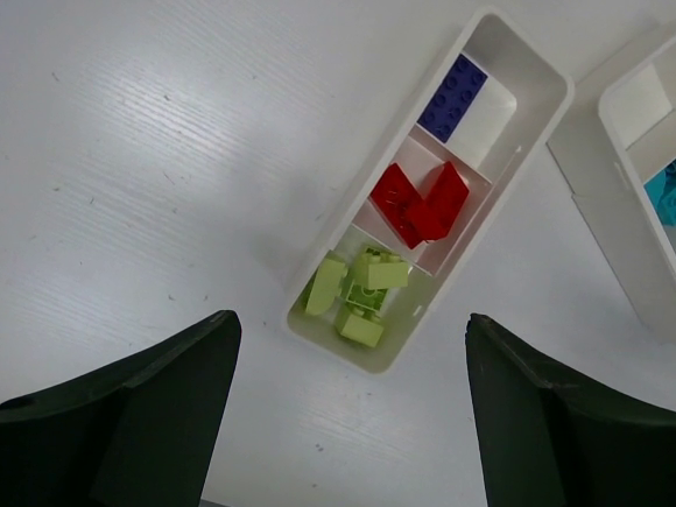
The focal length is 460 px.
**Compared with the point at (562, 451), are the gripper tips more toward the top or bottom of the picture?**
top

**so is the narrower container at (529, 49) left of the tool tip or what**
no

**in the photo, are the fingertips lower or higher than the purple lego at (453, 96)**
lower

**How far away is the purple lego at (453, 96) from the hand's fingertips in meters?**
0.278 meters

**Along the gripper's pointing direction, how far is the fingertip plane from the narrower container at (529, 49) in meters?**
0.243 meters

